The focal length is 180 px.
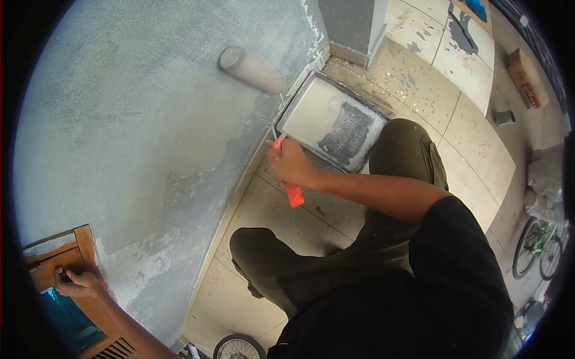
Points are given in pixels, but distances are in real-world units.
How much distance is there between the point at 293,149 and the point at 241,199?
549 mm

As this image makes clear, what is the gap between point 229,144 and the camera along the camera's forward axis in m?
0.510

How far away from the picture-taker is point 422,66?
1.786ft

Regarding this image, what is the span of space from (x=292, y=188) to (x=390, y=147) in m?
0.232

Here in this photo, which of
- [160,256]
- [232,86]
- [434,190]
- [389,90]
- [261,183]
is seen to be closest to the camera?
[434,190]

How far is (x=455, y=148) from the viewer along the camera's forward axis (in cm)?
55.7

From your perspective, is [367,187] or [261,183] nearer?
[367,187]

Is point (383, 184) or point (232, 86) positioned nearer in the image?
point (383, 184)

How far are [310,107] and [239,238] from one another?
0.558m

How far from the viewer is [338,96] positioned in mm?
642

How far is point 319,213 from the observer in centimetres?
75.1

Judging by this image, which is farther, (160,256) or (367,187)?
(160,256)

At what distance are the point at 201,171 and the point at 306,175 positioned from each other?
30.1 centimetres

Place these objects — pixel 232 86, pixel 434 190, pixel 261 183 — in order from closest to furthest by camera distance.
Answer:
pixel 434 190
pixel 232 86
pixel 261 183

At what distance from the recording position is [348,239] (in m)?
0.743

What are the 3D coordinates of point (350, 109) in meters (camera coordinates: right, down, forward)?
(0.207, -0.257, 0.642)

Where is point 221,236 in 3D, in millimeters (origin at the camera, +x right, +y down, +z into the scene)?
(-384, 307, 869)

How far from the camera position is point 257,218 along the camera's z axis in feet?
2.703

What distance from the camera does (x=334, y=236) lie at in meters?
0.754

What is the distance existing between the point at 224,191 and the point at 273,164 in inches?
15.02

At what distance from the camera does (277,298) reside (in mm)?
475

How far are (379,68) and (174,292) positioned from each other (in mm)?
1441

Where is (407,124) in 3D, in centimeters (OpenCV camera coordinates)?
(24.5, -11.7, 33.6)
